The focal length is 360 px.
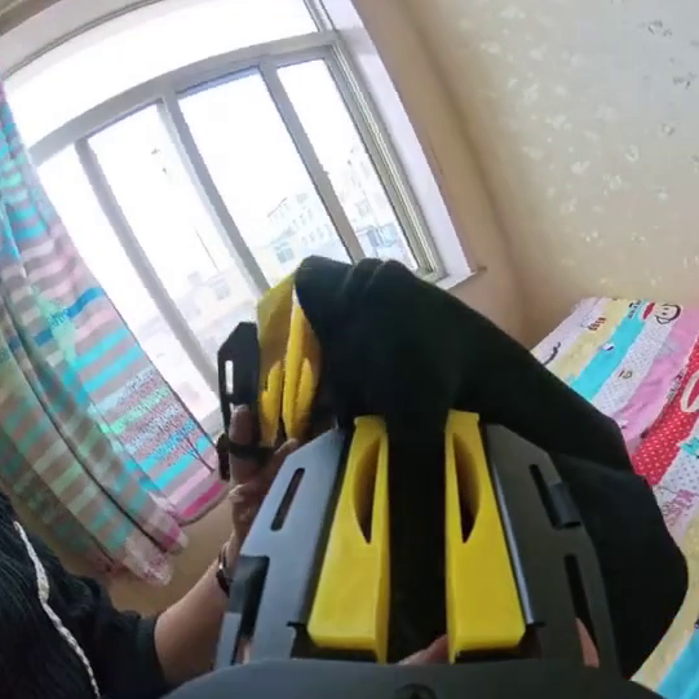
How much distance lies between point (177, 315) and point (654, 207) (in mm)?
1994

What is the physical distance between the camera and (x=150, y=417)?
1187mm

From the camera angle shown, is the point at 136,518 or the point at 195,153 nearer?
the point at 136,518

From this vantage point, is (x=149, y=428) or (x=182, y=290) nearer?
(x=149, y=428)

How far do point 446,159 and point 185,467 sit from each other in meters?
1.791

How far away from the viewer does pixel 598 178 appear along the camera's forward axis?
122.1 cm

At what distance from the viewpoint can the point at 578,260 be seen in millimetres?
1524

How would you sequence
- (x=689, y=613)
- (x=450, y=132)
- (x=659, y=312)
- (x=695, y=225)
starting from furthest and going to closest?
(x=450, y=132)
(x=659, y=312)
(x=695, y=225)
(x=689, y=613)

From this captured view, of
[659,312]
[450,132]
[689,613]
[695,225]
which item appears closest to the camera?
[689,613]

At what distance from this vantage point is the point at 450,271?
190.5 cm

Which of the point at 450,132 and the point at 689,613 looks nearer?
the point at 689,613

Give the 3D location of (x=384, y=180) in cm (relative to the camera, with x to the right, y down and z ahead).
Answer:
(15.5, -89.2, 181.5)

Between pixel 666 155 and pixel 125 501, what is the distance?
88.24 inches

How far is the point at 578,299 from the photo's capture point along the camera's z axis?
1629 millimetres

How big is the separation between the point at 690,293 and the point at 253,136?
2.001 meters

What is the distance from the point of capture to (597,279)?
4.834 ft

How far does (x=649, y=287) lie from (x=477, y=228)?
89.5cm

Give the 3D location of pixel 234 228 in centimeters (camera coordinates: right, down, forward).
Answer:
(-49.7, -52.6, 150.6)

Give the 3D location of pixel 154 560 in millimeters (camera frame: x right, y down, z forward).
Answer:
(-694, 660, 996)

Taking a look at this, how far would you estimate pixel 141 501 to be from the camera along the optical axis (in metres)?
1.042

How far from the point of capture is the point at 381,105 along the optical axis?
1635 millimetres

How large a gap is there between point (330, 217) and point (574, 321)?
1232 millimetres

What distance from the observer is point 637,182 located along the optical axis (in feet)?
3.523
